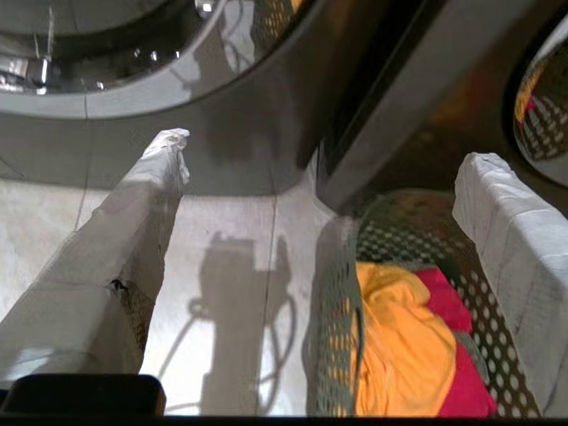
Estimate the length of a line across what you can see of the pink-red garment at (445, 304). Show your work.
Real size ≈ 10.8 cm
Opposite edges: (420, 271), (467, 332)
Size in pixels = √((467 − 420)² + (332 − 271)²) = 77 px
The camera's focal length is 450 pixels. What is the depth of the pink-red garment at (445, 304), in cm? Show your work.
Distance = focal length × real size ÷ size in pixels = 450 × 10.8 ÷ 77 = 63.1 cm
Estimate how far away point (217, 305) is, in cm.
73.5
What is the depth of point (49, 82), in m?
0.441
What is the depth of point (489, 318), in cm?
61.9
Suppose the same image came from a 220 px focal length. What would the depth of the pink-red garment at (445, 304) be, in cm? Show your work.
Distance = focal length × real size ÷ size in pixels = 220 × 10.8 ÷ 77 = 30.9 cm
